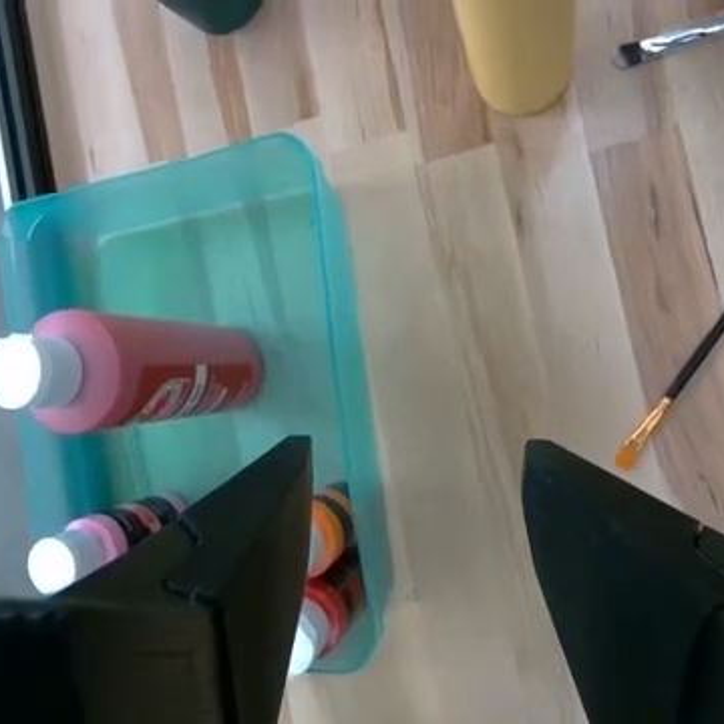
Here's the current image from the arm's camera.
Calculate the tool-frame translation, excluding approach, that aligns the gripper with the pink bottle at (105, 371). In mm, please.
109 mm to the left and 31 mm down
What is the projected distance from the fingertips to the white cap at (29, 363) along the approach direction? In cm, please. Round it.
approximately 12 cm
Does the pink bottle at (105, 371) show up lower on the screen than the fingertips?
no
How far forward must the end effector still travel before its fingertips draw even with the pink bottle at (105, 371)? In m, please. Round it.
approximately 0.14 m
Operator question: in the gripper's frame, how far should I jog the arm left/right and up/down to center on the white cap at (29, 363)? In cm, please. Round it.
13 cm to the left and 2 cm down
